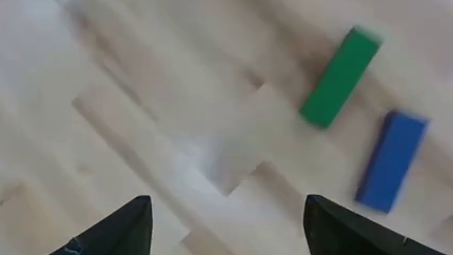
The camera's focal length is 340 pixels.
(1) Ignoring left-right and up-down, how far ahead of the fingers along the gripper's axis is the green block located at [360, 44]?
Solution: 16.3 centimetres
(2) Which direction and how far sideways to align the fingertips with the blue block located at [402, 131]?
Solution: right 13.3 centimetres
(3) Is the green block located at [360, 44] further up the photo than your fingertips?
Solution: yes
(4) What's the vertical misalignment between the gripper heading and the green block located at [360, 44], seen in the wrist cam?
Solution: up 4.3 centimetres
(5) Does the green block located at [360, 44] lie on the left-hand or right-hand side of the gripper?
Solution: right
